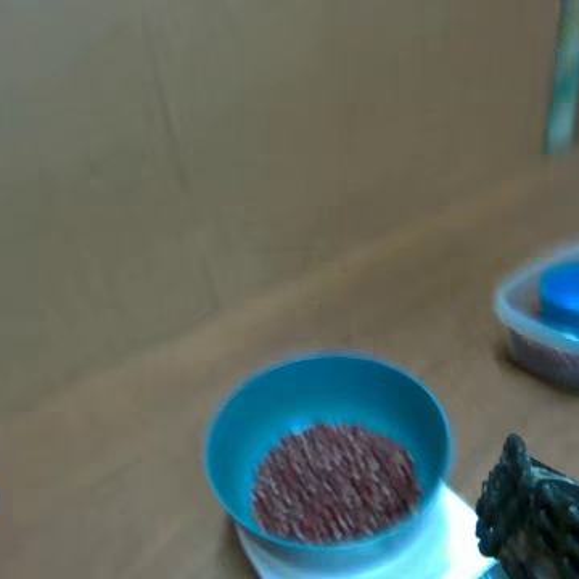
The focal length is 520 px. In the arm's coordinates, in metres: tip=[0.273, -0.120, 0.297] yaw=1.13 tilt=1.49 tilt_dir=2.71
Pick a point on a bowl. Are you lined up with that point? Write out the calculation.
Bowl: pixel (327, 396)
Spot straight below the gripper: below the picture
Error right in the picture ≈ 0.028 m
Error up in the picture ≈ 0.266 m
Picture right, in the arm's axes = (cos(yaw), sin(yaw)) = (cos(1.13), sin(1.13)) = (0.427, 0.904)
Picture up, in the arm's axes = (-sin(yaw), cos(yaw)) = (-0.904, 0.427)
Move = error right · picture right + error up · picture up = 0.028 · (0.427, 0.904) + 0.266 · (-0.904, 0.427) = (-0.229, 0.139) m
Target = tip + move = (0.273, -0.120) + (-0.229, 0.139) = (0.044, 0.019) m
Length of the move = √((-0.229)² + 0.139²) = 0.268 m
Lined up (within 0.02 m)? 0.268 ≥ 0.02, so no
